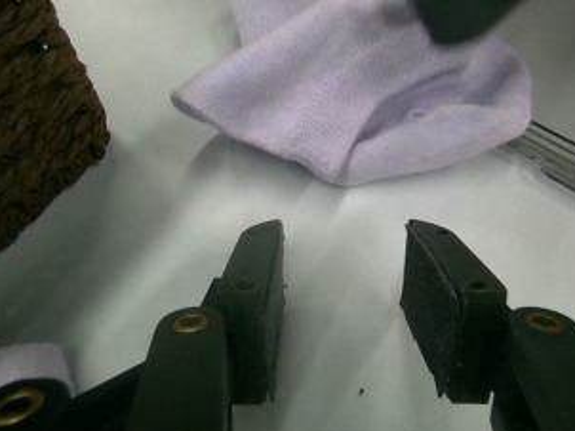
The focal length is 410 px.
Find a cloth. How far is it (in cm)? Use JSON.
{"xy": [374, 103], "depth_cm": 12.2}
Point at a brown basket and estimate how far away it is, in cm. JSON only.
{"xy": [6, 134], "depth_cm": 9.1}
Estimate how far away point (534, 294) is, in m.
0.120
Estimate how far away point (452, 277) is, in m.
0.072
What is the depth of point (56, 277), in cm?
10.7
